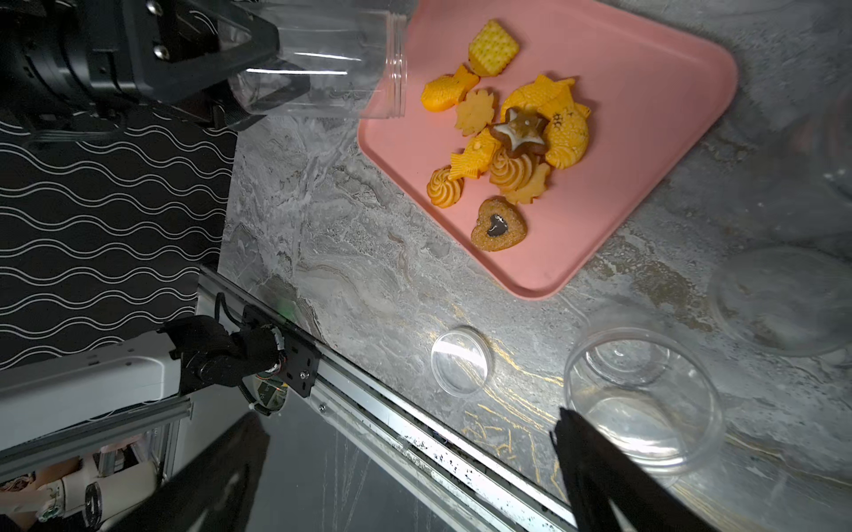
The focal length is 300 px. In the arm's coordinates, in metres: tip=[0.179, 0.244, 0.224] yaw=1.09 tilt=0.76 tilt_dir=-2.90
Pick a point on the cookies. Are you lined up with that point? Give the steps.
Cookies: pixel (507, 133)
Spot straight below the gripper: (538, 335)
Gap right in the picture ~ -0.011 m
Gap up in the picture ~ 0.164 m
Picture right, in the arm's axes = (cos(yaw), sin(yaw)) = (cos(1.09), sin(1.09)) = (0.462, 0.887)
Picture up, in the arm's axes = (-sin(yaw), cos(yaw)) = (-0.887, 0.462)
Move = gap right * picture right + gap up * picture up = -0.011 * (0.462, 0.887) + 0.164 * (-0.887, 0.462) = (-0.151, 0.066) m
Target = tip + move = (0.179, 0.244) + (-0.151, 0.066) = (0.028, 0.310) m
Length of the move = sqrt((-0.151)**2 + 0.066**2) = 0.165 m
Lined up (within 0.02 m)? 0.165 >= 0.02, so no
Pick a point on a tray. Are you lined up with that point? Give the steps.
Tray: pixel (645, 93)
Spot straight below the gripper: (538, 335)
Gap right in the picture ~ 0.087 m
Gap up in the picture ~ 0.185 m
Picture right, in the arm's axes = (cos(yaw), sin(yaw)) = (cos(1.09), sin(1.09)) = (0.462, 0.887)
Picture up, in the arm's axes = (-sin(yaw), cos(yaw)) = (-0.887, 0.462)
Move = gap right * picture right + gap up * picture up = 0.087 * (0.462, 0.887) + 0.185 * (-0.887, 0.462) = (-0.124, 0.163) m
Target = tip + move = (0.179, 0.244) + (-0.124, 0.163) = (0.055, 0.407) m
Length of the move = sqrt((-0.124)**2 + 0.163**2) = 0.205 m
Lined up (within 0.02 m)? 0.205 >= 0.02, so no
